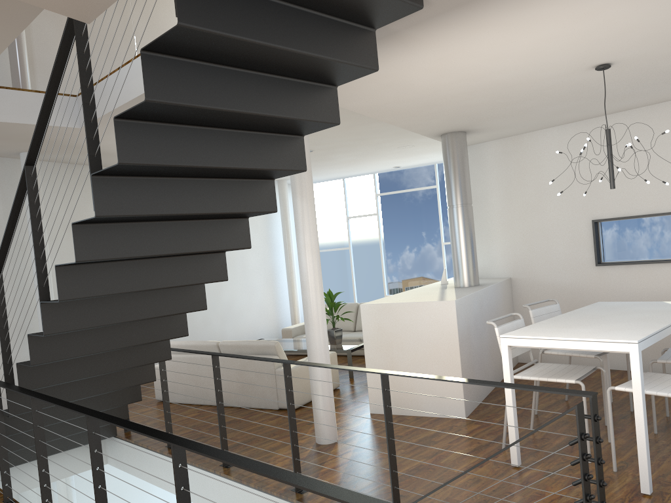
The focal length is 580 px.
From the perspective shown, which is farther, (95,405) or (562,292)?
(562,292)

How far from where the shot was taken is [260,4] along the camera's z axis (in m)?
1.96

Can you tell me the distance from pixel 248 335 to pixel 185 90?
6428mm

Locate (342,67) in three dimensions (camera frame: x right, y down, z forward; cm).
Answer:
(3, -79, 230)

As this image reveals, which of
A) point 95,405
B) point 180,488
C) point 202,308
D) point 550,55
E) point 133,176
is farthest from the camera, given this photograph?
point 95,405

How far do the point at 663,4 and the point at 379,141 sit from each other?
12.9 ft

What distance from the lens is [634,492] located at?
2.75 metres

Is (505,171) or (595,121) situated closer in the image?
(595,121)

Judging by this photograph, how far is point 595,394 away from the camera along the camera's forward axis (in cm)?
197

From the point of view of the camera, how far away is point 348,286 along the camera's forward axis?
951 cm

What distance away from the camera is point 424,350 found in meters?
4.22

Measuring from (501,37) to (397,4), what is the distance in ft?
2.64

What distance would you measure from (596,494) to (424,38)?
90.0 inches

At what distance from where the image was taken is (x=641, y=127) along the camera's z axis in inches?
188

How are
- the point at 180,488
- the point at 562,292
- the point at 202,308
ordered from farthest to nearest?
the point at 562,292 > the point at 202,308 > the point at 180,488

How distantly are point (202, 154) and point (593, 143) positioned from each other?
12.9 feet

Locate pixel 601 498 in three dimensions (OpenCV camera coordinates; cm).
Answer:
(90, 79, 197)

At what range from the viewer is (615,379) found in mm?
4762

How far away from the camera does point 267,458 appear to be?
369cm

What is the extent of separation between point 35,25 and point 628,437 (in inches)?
243

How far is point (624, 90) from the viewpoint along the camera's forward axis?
4.09m

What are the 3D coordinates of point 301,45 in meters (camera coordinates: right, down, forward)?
(-0.12, -0.79, 2.08)
